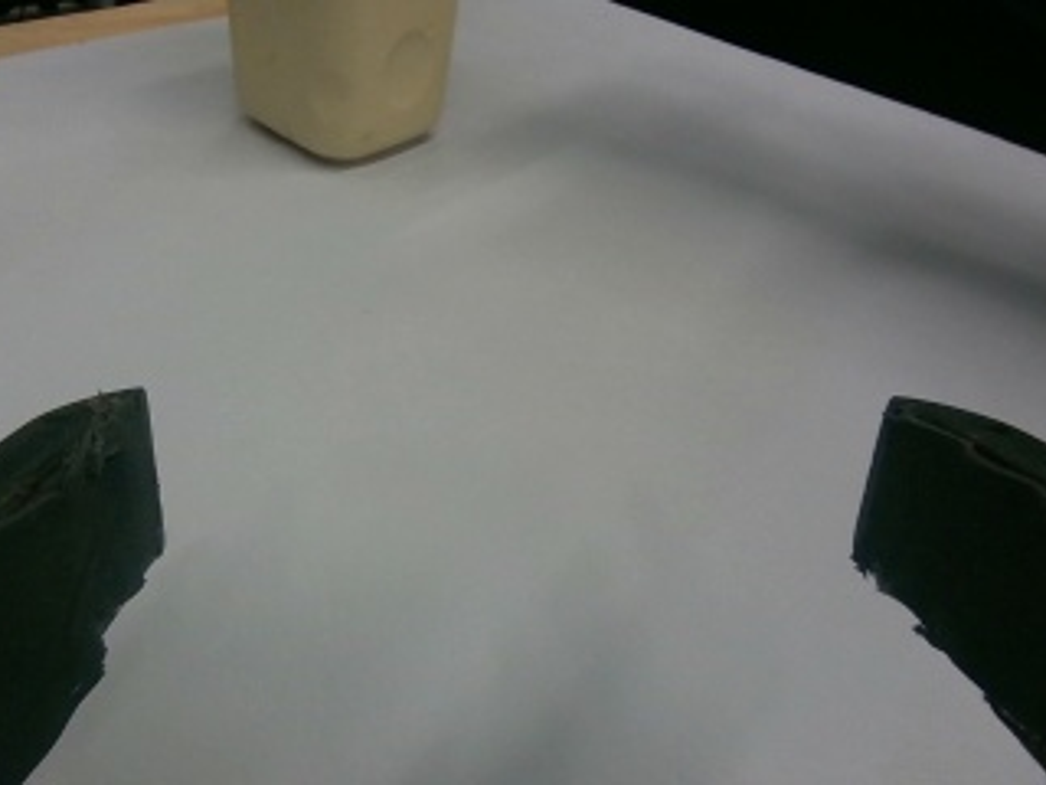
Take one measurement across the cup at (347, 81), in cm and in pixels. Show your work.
Physical span ≈ 9.7 cm
Endpoints: (236, 81), (446, 81)
Apparent span = 446 - 236 = 210 px
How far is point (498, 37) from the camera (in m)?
0.486
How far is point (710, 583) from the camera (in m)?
0.192
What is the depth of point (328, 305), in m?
0.255
